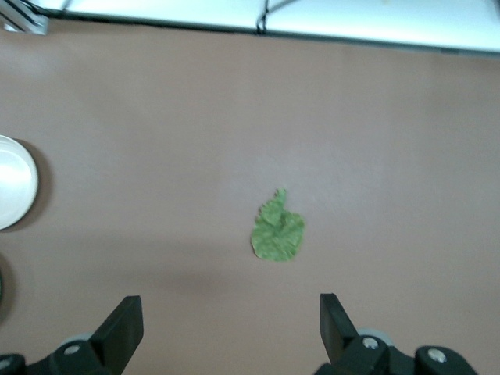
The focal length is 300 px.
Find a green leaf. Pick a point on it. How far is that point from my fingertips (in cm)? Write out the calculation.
Where the fingertips would meet: at (232, 298), depth ≈ 16.4 cm
Green leaf: at (278, 230), depth ≈ 61.3 cm
Ahead = object depth − fingertip depth = 61.3 − 16.4 = 44.9 cm
Right of the fingertips ≈ 6.5 cm
Down from the fingertips ≈ 2.4 cm
Straight-line distance = √(ahead² + right² + down²) = √(44.9² + 6.5² + 2.4²) = 45.4 cm
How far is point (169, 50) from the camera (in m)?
0.636
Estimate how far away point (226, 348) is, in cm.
60.3
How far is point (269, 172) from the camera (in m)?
0.622
